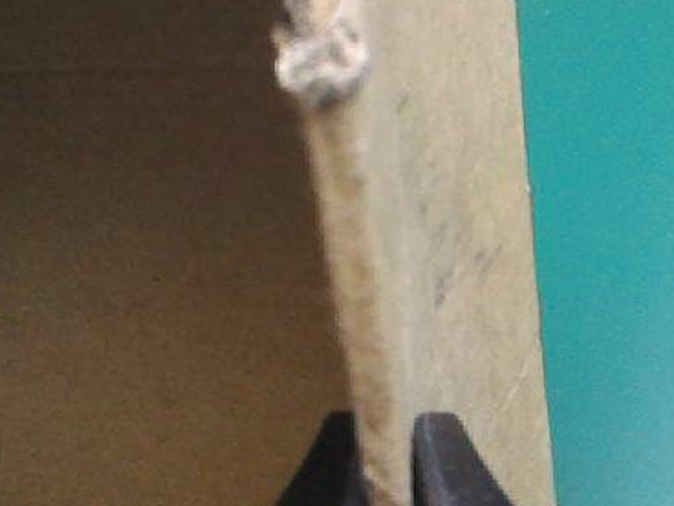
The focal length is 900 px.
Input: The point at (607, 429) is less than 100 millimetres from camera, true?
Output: no
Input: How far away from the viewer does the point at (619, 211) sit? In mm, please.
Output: 328
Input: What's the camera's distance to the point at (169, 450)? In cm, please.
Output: 21.6
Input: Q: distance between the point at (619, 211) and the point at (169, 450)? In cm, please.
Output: 19.2
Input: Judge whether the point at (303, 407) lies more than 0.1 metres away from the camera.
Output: yes
